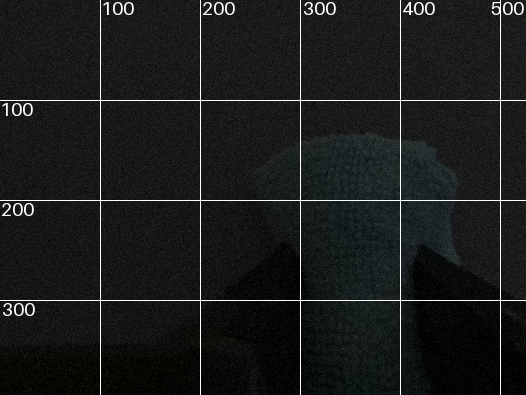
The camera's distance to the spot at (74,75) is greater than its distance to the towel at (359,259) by 4.0 cm.
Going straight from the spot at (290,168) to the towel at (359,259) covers 2.7 cm.
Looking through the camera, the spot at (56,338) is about 12.0 cm away.
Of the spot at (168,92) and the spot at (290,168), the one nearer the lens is the spot at (290,168).
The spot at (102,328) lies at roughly 12.1 cm from the camera.
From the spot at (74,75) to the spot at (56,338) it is 7.7 cm.
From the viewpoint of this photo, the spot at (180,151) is 12.7 cm away.
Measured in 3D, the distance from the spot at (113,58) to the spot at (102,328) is 8.0 cm.
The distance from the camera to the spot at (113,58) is 13.0 cm.
